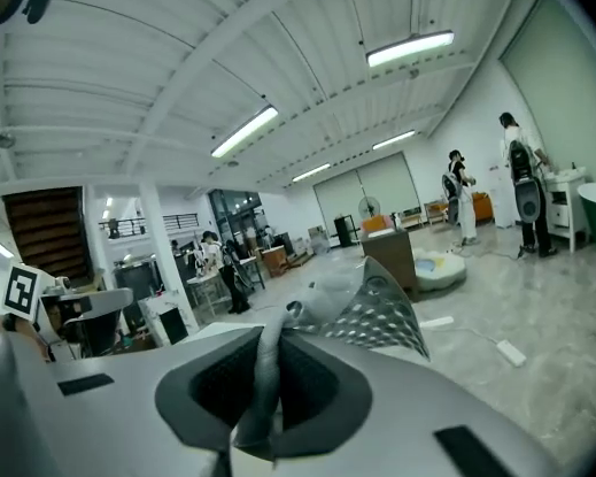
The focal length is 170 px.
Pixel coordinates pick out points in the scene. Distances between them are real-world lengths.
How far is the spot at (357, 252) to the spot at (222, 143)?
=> Roughly 13.5 feet in a straight line.
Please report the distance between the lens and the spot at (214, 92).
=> 4.9 feet, roughly.
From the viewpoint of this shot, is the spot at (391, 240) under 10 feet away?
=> yes
